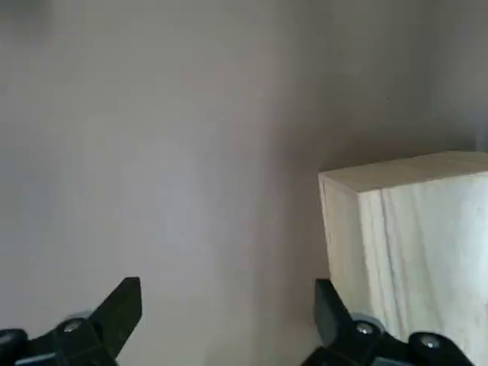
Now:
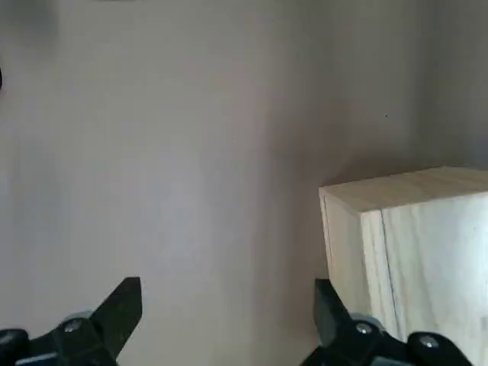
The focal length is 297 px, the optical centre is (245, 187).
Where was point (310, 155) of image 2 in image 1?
[308, 140]
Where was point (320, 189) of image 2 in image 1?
[319, 174]
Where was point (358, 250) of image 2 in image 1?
[357, 233]
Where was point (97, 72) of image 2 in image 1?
[88, 56]
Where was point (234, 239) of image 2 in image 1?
[230, 227]
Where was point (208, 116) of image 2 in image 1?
[203, 100]
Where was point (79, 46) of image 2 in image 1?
[70, 29]
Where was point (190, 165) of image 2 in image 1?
[185, 151]
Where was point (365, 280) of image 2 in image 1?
[364, 265]
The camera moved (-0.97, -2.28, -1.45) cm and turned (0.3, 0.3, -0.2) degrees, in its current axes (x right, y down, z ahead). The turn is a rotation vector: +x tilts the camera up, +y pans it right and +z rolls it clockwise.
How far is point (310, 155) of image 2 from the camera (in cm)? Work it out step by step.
Same point in image 1: (308, 140)
Lens distortion: small
Corrected for the turn = (308, 140) rotated by (-0.3, -0.3, 0.2) degrees = (306, 142)
Shift in y = 142 − 155 = -13 px
Pixels from centre = 142 − 187 = -45 px
Depth = (focal length × move down − pixels from centre × move ahead) / shift = (297 × (-2.28) − (-45) × (-1.45)) / (-13) = (-677.16 − 65.25) / (-13) = -742.41 / (-13) = 57.1 cm
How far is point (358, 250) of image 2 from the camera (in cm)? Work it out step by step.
Same point in image 1: (357, 233)
Lens distortion: small
Corrected for the turn = (357, 233) rotated by (-0.3, -0.3, 0.2) degrees = (355, 235)
Shift in y = 235 − 250 = -15 px
Pixels from centre = 235 − 187 = 48 px
Depth = (focal length × move down − pixels from centre × move ahead) / shift = (297 × (-2.28) − 48 × (-1.45)) / (-15) = (-677.16 − (-69.6)) / (-15) = -607.56 / (-15) = 40.5 cm
